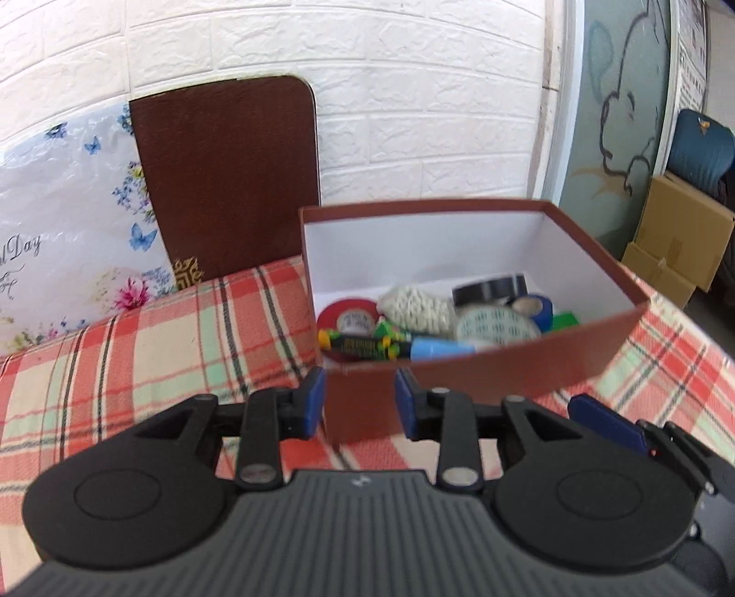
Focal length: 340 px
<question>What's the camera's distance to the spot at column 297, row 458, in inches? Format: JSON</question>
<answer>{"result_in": 9.0}</answer>
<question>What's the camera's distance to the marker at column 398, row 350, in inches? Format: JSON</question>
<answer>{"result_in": 10.3}</answer>
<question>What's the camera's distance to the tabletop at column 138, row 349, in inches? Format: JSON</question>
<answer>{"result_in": 11.9}</answer>
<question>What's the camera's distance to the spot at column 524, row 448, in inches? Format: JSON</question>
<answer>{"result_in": 2.6}</answer>
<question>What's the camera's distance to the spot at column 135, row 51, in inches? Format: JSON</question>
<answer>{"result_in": 9.2}</answer>
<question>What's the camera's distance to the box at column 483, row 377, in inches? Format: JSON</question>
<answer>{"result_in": 7.9}</answer>
